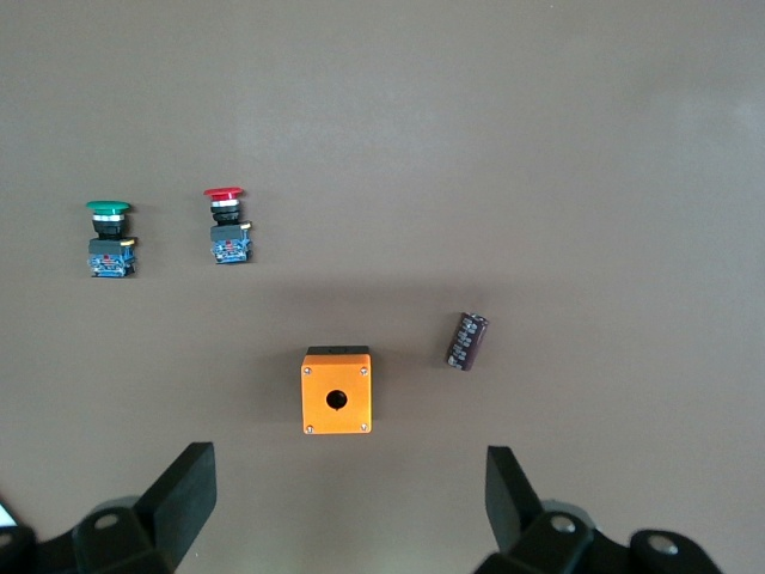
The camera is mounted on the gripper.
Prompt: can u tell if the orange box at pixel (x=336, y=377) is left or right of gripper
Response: left

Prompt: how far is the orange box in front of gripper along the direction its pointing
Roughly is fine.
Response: approx. 312mm

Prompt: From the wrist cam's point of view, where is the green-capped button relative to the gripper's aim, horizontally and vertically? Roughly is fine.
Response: 270mm left and 105mm up

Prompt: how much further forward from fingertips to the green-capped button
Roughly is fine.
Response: approx. 316mm

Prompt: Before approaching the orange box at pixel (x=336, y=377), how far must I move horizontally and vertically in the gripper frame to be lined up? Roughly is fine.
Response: 37mm left and 68mm down

